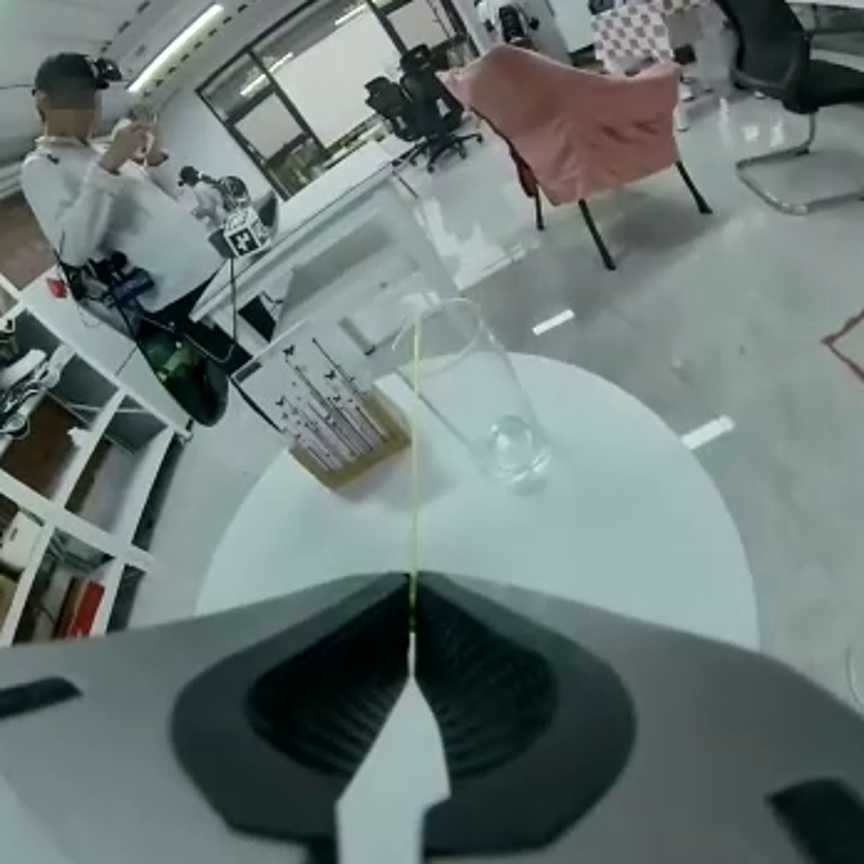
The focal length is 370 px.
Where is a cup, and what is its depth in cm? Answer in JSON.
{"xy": [453, 361], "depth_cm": 20.1}
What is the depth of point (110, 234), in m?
0.822
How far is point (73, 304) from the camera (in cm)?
201.7
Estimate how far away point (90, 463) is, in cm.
230.4
